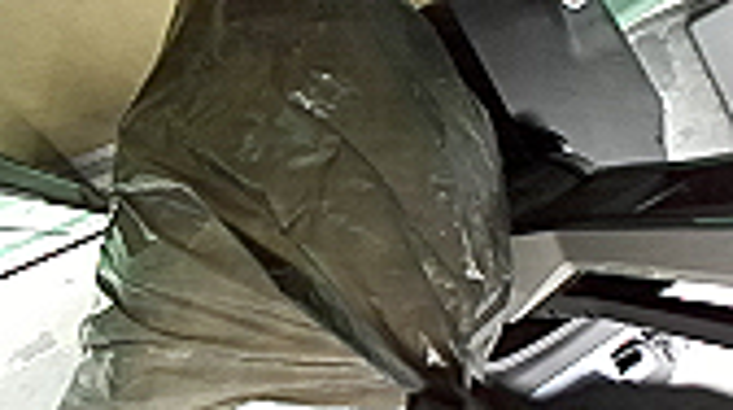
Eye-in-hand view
Measured from the camera, the farther of the spot at (695, 111) and the spot at (647, 141) is the spot at (695, 111).
The camera sees the spot at (691, 272) at a depth of 19.2 cm.
The photo places the spot at (626, 63) at a depth of 55.0 cm.
